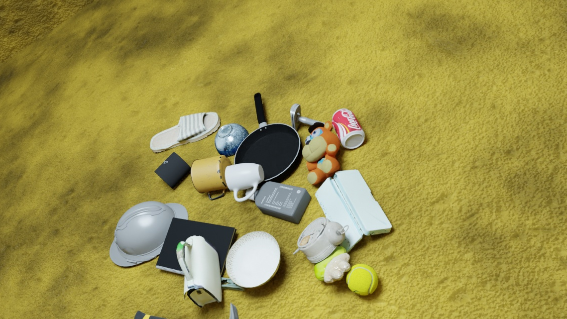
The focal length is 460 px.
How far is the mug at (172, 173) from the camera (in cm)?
144.6
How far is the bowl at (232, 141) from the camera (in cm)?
141.4
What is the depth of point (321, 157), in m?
1.142
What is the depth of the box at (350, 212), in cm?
108.9
